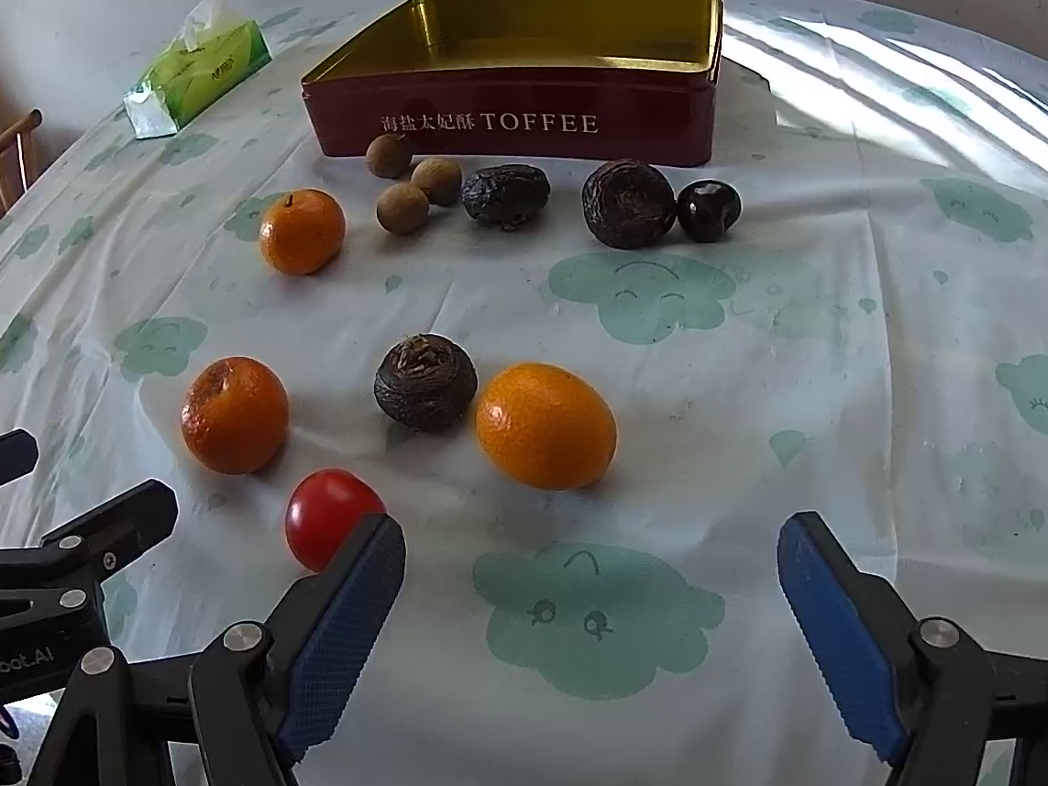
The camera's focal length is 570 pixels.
A cursor meant for the green tissue pack was placed on the orange @ column 542, row 426 by mistake. Which direction, as seen in this photo, corrects it: right or left?
Answer:
left
Would it be correct to say the green tissue pack sits farther from the lens than the orange @ column 542, row 426?
Answer:
yes
Which side should I shove the green tissue pack from, left or right, so it slides out of the frame across the closer side edge?
Answer:
right
Which of the red tomato @ column 323, row 508 or the orange @ column 542, row 426 does not have the other one to its left, from the camera's view?
Answer:
the red tomato
